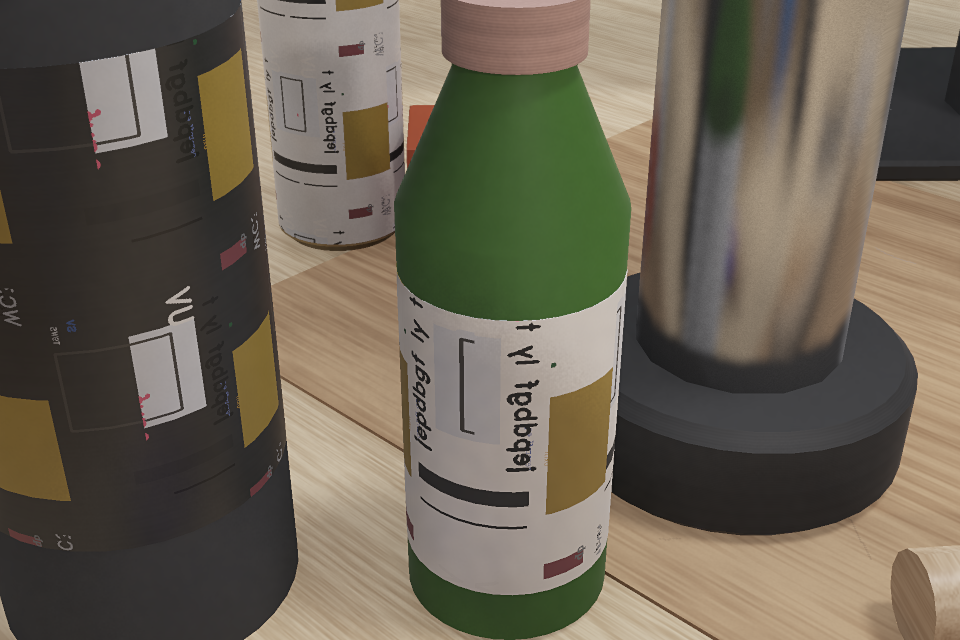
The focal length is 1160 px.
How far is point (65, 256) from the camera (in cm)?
22.1
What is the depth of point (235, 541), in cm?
27.4
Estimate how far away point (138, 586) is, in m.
0.265
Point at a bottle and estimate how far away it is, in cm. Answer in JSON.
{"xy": [510, 325], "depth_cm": 24.1}
